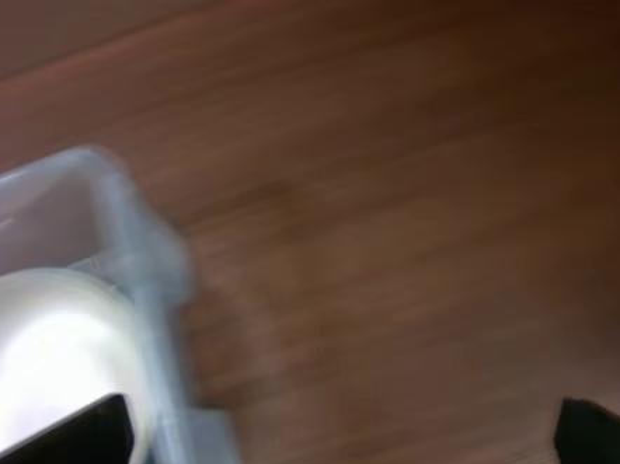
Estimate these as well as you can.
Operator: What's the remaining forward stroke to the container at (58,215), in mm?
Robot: 245 mm
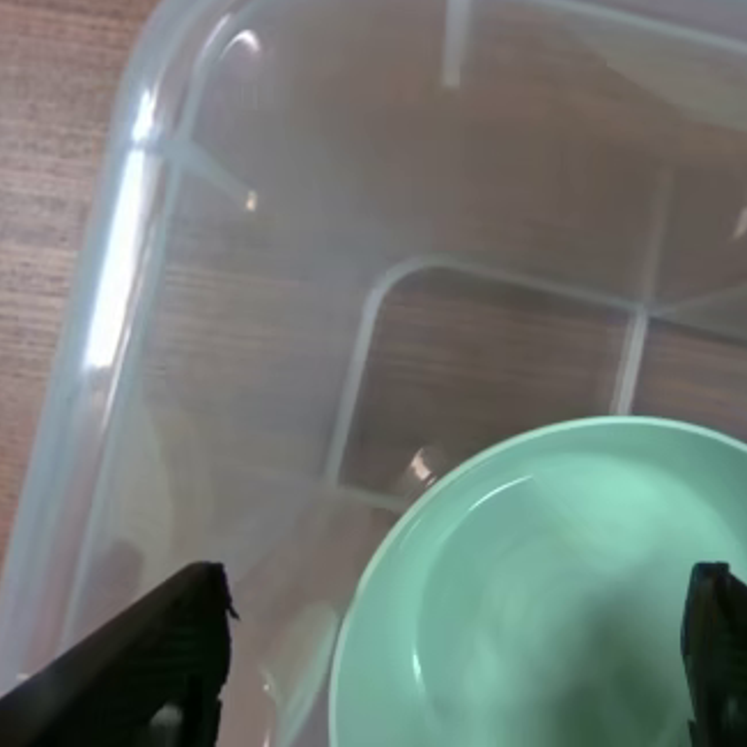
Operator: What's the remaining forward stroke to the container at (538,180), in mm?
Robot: 64 mm
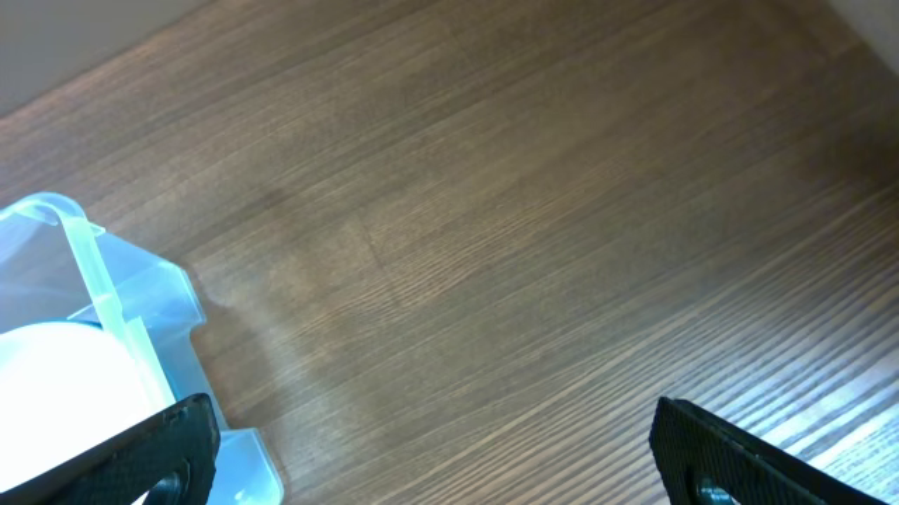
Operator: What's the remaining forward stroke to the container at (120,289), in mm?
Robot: 180 mm
